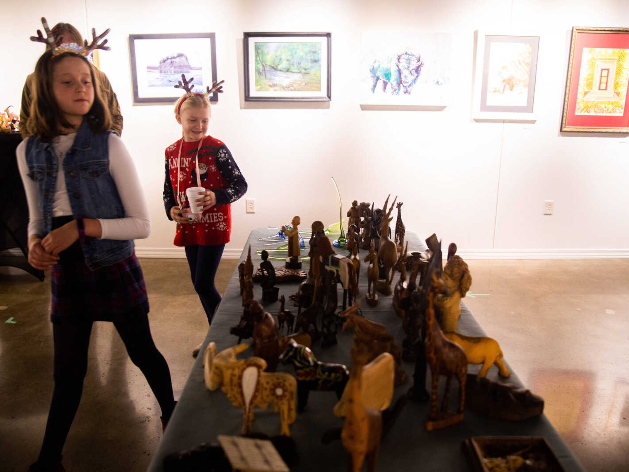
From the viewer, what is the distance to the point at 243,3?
367 cm

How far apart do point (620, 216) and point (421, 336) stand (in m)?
4.00

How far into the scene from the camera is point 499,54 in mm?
3778

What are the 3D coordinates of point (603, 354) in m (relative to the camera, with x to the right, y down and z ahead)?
(1.56, 0.64, 2.43)

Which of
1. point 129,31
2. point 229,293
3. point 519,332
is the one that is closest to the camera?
point 229,293

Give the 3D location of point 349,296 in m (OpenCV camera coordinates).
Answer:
(0.12, 0.21, 1.53)

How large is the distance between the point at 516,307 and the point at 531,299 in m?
0.24

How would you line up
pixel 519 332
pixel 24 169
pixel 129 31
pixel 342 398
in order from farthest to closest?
1. pixel 129 31
2. pixel 519 332
3. pixel 24 169
4. pixel 342 398

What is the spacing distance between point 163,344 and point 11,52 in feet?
10.2

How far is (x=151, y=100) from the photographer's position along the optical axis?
382cm

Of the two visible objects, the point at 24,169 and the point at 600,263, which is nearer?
the point at 24,169

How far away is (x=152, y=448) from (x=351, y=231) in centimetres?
125

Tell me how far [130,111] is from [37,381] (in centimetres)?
256

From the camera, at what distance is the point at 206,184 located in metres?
2.02

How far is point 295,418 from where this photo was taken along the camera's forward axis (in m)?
0.92

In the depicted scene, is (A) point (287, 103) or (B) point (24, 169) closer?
(B) point (24, 169)

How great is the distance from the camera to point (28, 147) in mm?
1201

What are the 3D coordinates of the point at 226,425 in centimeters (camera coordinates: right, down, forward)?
(-19, 41, 94)

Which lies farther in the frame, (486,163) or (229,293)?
(486,163)

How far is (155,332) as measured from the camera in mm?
2639

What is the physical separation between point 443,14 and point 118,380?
3.66 metres

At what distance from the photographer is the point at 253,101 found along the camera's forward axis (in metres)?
3.83

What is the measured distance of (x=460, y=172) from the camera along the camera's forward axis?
4030 millimetres
